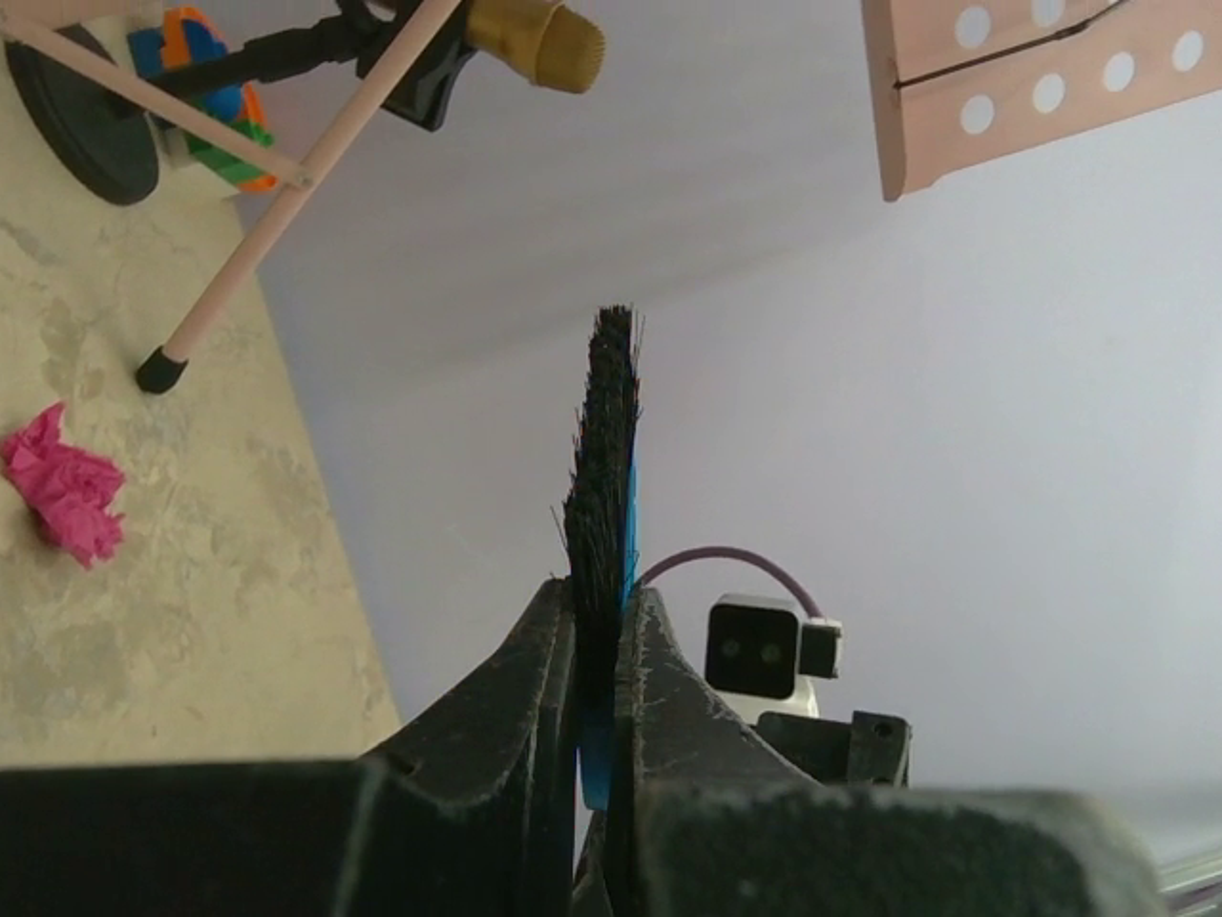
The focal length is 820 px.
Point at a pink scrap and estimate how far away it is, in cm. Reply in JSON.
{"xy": [69, 478], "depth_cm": 36.1}
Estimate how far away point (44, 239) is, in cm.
42.0
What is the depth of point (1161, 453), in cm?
77.1
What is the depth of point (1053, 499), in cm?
76.6
